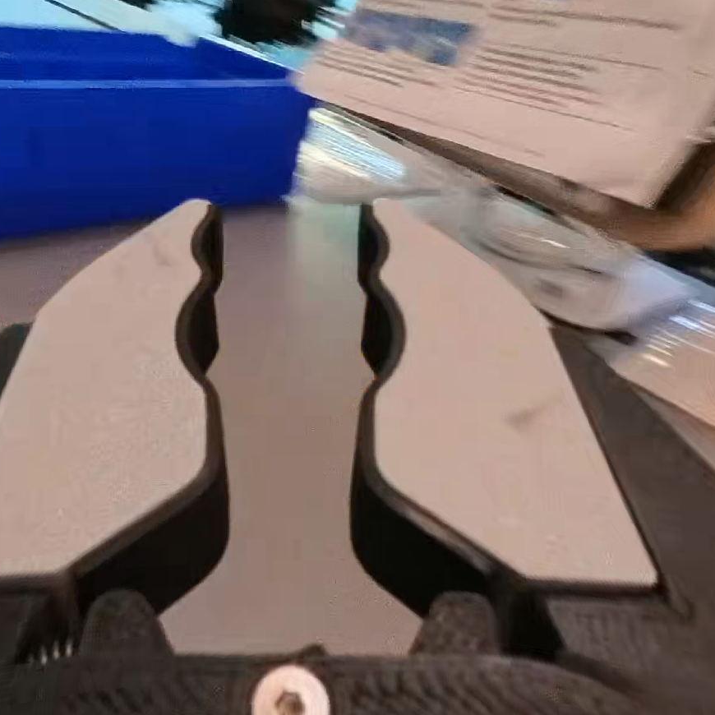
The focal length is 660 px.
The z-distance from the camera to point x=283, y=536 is 26 cm.
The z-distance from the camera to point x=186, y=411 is 8 cm.
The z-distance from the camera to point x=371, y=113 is 46 cm.
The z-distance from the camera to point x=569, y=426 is 8 cm.
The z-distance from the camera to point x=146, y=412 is 8 cm.
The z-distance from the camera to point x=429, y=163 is 73 cm.
